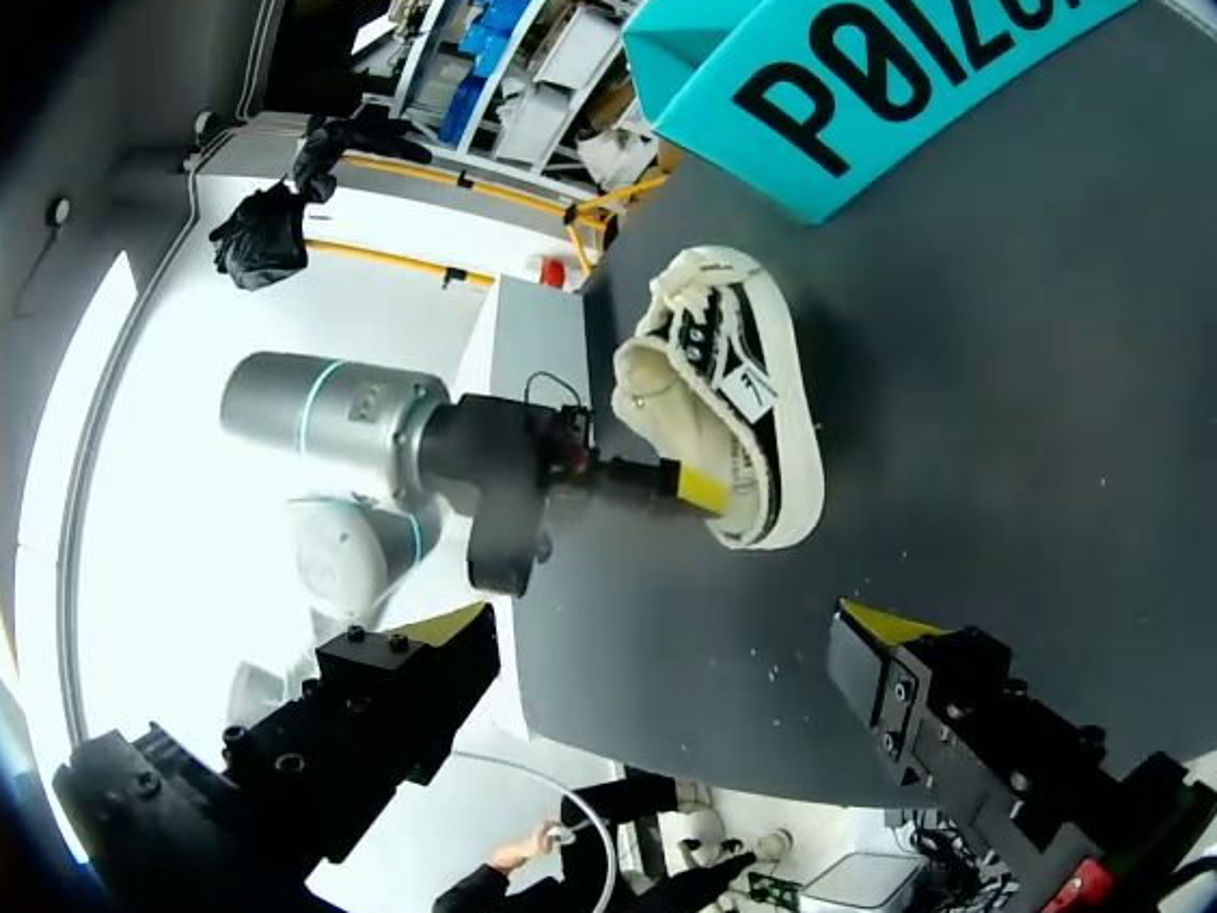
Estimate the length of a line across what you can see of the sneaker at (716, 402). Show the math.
Real span: about 12.3 cm
Edges: (625, 422), (800, 384)
Span in pixels = sqrt((800 - 625)^2 + (422 - 384)^2) = 179 px
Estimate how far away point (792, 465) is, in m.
0.277
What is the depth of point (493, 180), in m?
1.937
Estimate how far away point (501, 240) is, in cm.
209.0
